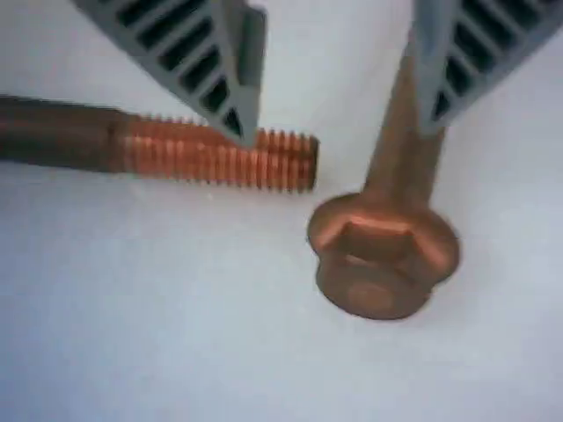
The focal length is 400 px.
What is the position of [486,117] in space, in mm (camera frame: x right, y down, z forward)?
(65, -30, 127)

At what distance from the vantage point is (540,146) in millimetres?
132

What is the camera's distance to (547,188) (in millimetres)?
138

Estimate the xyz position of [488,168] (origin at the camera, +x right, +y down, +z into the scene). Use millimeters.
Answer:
(70, -15, 134)

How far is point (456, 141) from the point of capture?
0.130 metres

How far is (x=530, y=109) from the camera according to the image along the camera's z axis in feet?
0.415

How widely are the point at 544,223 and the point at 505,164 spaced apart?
0.030 metres

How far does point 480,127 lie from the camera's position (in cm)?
12.8

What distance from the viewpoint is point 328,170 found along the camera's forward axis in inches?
5.24

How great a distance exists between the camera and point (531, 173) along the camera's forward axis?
135mm

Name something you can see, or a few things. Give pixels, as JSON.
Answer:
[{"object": "threaded bolt", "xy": [175, 153]}, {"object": "flanged bolt", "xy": [383, 265]}]

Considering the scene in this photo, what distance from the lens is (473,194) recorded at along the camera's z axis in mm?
138
